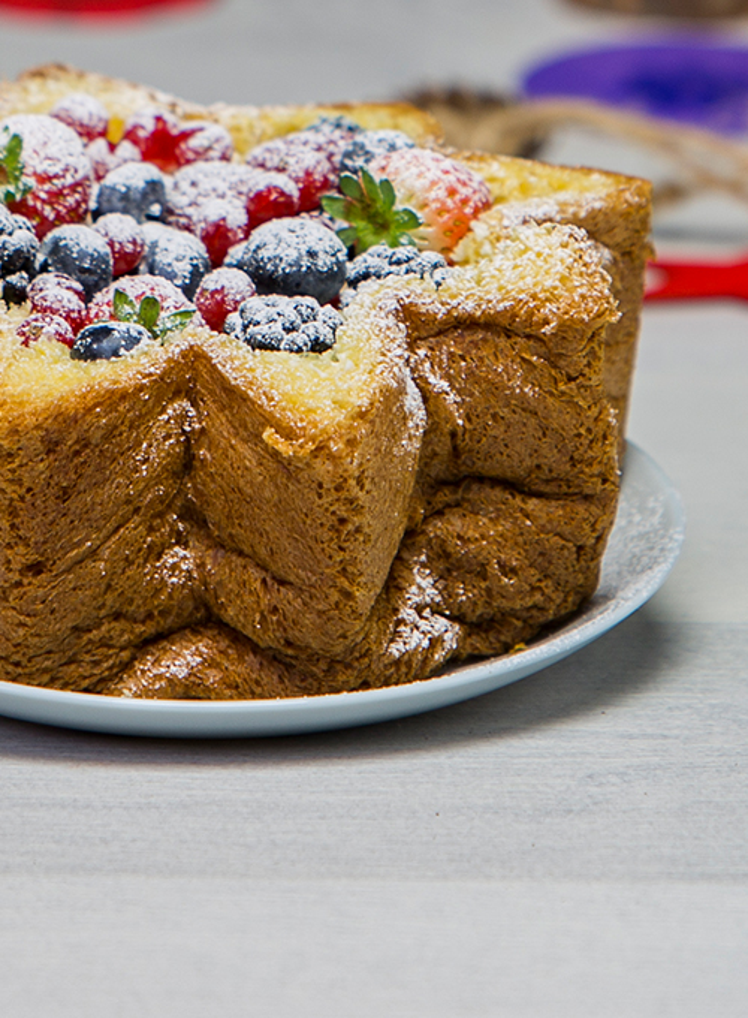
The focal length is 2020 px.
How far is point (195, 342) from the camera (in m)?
0.341
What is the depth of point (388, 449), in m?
0.339
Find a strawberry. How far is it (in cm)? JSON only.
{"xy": [434, 193], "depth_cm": 37.2}
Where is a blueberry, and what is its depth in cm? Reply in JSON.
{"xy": [293, 259], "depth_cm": 35.0}
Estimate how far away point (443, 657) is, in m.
0.357
